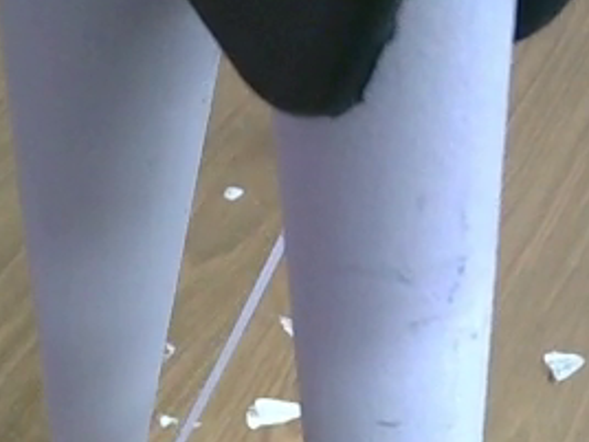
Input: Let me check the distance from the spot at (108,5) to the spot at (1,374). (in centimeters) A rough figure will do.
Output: 24
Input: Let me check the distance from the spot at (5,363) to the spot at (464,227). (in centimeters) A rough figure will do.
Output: 27
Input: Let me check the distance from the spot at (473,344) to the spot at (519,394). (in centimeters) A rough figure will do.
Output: 29
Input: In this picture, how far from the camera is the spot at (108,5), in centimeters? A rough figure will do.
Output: 8
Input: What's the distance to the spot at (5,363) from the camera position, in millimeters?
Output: 298
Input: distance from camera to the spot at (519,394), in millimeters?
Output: 328
